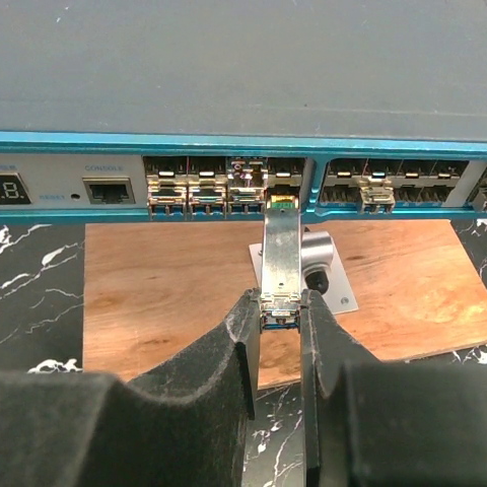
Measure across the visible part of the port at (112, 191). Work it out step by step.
Real size ≈ 1.6 cm
Edge pixels: (86, 191), (131, 191)
Apparent size = 131 − 86 = 45 px
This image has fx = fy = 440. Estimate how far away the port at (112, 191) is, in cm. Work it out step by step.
Distance from the camera = focal length × real size / apparent size = 440 × 1.6 / 45 = 15.6 cm
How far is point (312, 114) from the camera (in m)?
0.162
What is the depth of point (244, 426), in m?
0.092
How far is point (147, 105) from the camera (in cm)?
15.2
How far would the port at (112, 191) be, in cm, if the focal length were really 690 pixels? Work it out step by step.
Distance from the camera = focal length × real size / apparent size = 690 × 1.6 / 45 = 24.5 cm
